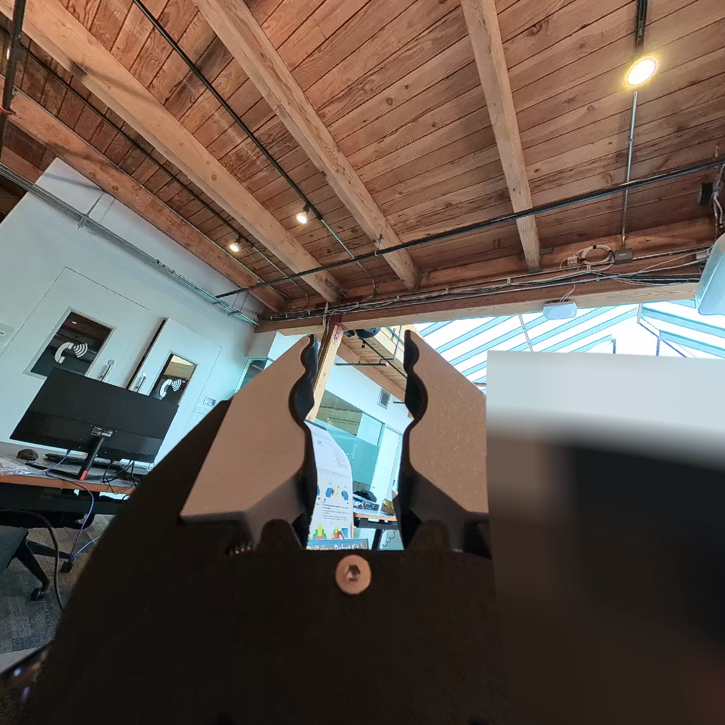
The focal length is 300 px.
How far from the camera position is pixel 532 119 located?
1.97m

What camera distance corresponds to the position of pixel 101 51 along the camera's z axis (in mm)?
2234

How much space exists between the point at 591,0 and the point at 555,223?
1.38m

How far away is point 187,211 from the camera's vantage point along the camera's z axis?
12.256 ft

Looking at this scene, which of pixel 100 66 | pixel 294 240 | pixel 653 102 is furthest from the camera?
pixel 294 240

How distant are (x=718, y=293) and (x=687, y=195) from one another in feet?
2.83

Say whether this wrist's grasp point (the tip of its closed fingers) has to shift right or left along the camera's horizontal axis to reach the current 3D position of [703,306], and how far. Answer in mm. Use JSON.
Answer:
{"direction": "right", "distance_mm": 2160}

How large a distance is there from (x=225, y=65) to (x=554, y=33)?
2.09m

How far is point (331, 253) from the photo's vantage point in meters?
3.77

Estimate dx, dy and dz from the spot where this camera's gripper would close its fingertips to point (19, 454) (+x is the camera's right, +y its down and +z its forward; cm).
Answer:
(-156.0, 43.4, 123.1)

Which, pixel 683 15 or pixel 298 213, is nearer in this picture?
pixel 683 15

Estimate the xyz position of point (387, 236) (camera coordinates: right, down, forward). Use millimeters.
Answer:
(252, -1259, 3051)

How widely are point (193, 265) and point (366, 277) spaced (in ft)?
8.73

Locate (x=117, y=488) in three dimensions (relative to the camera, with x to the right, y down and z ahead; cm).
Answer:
(-110.7, 56.8, 137.3)

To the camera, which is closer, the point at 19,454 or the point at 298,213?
the point at 19,454

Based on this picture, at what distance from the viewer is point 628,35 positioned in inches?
60.80

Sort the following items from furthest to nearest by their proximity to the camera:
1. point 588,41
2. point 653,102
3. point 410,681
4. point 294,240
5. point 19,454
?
1. point 294,240
2. point 653,102
3. point 588,41
4. point 19,454
5. point 410,681

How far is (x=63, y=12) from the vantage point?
2.08 m

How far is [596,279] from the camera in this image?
246.4 cm

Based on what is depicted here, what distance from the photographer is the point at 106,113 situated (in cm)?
276.0

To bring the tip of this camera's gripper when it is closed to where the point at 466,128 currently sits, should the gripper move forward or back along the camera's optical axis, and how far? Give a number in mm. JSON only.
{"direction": "forward", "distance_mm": 1966}

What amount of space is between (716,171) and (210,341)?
18.197 ft

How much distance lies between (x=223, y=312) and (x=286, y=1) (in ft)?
12.73

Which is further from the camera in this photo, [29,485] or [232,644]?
[29,485]

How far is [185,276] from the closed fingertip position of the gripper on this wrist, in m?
5.16

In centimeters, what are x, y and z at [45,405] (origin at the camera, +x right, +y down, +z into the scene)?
(-135.2, 18.4, 129.6)

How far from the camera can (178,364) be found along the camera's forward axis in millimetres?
4387
